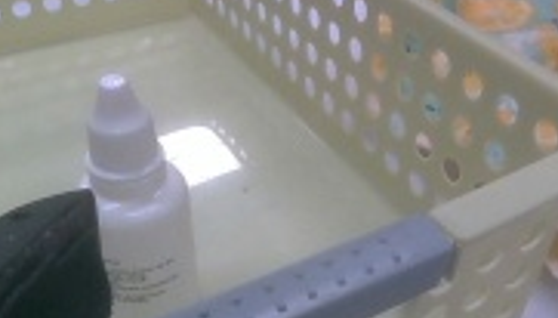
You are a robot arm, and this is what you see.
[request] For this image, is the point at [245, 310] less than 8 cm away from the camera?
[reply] No.
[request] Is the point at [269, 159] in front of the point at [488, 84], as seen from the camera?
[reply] No.
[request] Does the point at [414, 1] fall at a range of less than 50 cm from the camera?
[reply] Yes.
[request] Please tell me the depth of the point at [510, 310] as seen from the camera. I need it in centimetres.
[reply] 19.1 cm.
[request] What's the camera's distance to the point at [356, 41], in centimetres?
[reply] 25.0 cm.
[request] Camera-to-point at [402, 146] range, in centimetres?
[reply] 24.0 cm.
